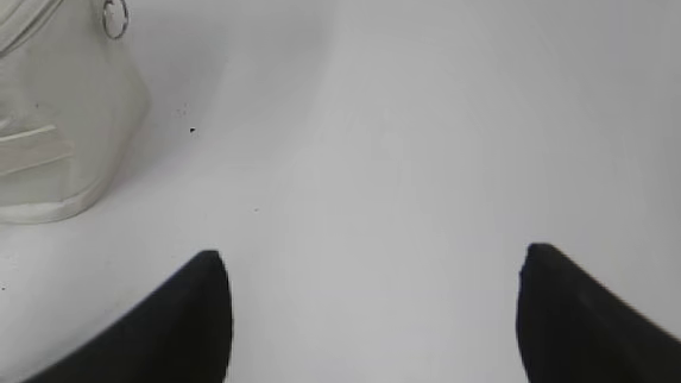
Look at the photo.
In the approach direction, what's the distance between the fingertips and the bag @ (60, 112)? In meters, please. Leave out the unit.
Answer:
0.202
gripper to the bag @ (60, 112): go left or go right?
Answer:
left
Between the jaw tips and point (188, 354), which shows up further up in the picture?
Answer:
the jaw tips
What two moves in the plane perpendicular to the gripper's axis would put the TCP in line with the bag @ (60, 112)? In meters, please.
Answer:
0.164 to the left, 0.026 down
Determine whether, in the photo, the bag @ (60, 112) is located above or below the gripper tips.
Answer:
above
